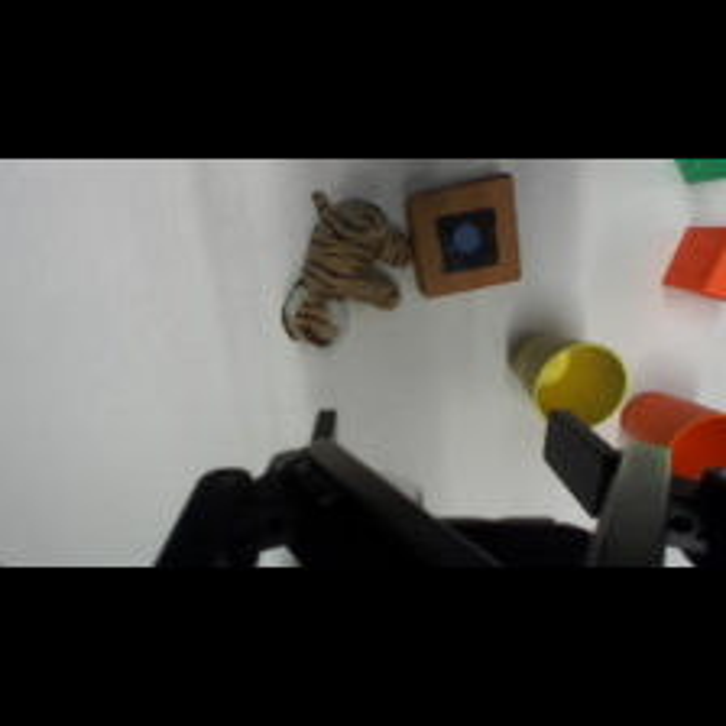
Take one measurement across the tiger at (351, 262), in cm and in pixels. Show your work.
Physical size ≈ 12.4 cm
Endpoints: (331, 342), (368, 201)
Size in pixels = √((368 - 331)² + (342 - 201)²) = 146 px
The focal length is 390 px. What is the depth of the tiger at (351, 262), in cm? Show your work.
Distance = focal length · physical size / size in pixels = 390 · 12.4 / 146 = 33.1 cm
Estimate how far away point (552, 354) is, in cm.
33.4
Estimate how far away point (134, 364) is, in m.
0.41
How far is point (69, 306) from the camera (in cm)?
39.2
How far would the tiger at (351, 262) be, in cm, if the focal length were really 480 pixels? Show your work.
Distance = focal length · physical size / size in pixels = 480 · 12.4 / 146 = 40.8 cm
